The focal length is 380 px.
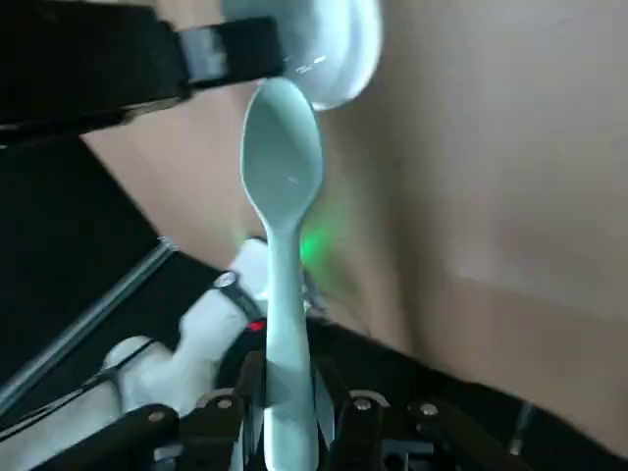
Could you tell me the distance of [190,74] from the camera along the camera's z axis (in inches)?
9.56

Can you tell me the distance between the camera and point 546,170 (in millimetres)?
336

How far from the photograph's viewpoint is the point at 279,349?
0.139m

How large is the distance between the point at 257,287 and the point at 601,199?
0.423 metres

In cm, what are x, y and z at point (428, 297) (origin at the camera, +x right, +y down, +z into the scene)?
(17.7, 9.5, 59.3)

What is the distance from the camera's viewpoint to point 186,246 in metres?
1.201

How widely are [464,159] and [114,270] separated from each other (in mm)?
1299

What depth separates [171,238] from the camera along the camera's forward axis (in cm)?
125.0

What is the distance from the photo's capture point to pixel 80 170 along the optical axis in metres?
1.209

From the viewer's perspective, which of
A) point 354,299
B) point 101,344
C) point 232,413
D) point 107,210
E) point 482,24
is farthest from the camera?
point 107,210

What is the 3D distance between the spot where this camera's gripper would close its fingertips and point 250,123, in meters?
0.117

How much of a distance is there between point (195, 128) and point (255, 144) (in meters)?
0.512

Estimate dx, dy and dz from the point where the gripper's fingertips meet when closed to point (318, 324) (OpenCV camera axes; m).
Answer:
(0.016, 0.148, 0.730)

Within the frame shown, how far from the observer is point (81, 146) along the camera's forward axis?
1.197 metres

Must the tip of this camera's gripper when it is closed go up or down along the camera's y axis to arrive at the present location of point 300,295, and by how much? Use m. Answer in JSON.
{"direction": "up", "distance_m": 0.032}

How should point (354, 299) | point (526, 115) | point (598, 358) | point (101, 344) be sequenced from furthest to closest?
point (101, 344)
point (354, 299)
point (598, 358)
point (526, 115)

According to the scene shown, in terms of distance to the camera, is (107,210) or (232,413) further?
(107,210)

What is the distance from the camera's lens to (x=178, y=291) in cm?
124.4

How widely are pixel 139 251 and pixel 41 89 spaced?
1.312 metres

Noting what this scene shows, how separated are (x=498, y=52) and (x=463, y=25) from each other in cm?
3.5

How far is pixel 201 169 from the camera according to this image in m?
0.742

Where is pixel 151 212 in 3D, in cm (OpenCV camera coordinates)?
(-50.6, -7.7, 117.0)

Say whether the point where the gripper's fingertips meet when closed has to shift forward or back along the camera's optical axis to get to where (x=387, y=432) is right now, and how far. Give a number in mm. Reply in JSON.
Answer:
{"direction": "back", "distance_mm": 54}

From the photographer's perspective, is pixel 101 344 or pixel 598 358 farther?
pixel 101 344

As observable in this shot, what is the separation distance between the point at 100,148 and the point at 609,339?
1.163 m

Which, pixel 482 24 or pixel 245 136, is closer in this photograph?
pixel 245 136

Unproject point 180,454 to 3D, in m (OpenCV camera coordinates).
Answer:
(-0.029, 0.047, 0.082)
